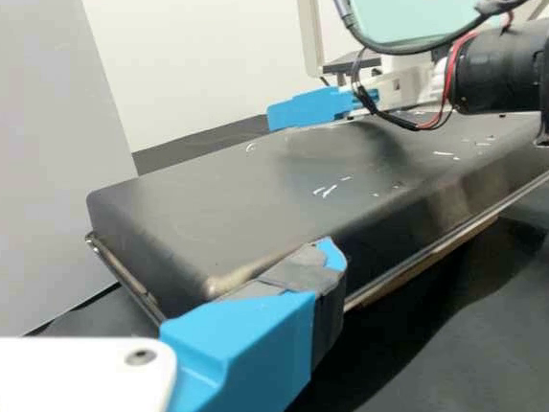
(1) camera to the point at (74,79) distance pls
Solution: 0.420 meters
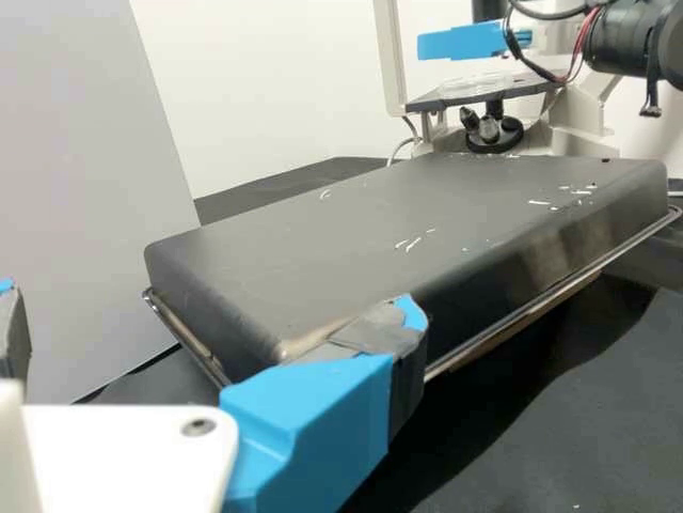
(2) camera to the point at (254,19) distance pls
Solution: 1.116 meters
